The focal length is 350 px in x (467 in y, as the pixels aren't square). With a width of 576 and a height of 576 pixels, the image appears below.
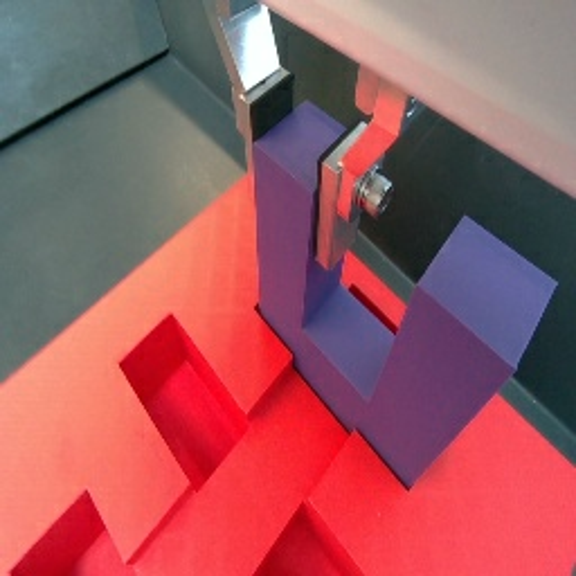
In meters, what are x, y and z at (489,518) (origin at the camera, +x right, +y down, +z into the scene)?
(0.093, 0.077, 0.155)

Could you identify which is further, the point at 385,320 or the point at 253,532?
the point at 385,320

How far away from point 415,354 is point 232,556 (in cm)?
10.4

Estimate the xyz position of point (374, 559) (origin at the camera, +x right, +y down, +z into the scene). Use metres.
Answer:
(0.039, 0.086, 0.147)

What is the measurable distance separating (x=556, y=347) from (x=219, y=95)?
1.077 ft

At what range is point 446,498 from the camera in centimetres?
15.8

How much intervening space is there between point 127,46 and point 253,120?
0.323 m

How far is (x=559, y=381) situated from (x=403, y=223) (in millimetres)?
126

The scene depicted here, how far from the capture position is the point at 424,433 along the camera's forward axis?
0.134 m

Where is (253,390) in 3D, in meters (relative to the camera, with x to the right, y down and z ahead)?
(-0.014, 0.039, 0.177)

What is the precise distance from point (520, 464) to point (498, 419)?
17 mm

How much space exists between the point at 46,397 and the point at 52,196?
180 mm

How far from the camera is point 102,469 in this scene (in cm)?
15.8

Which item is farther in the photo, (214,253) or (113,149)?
(113,149)

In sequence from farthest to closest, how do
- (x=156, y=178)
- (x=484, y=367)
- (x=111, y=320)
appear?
1. (x=156, y=178)
2. (x=111, y=320)
3. (x=484, y=367)

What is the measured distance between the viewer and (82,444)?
16.2 cm

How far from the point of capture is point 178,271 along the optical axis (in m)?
0.206

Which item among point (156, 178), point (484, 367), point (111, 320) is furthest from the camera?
point (156, 178)

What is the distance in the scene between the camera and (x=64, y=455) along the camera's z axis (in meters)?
0.160

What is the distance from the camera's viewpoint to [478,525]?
0.504ft

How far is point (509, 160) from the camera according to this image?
20.8 centimetres

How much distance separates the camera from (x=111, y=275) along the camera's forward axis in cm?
26.7

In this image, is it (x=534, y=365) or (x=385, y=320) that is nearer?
(x=385, y=320)
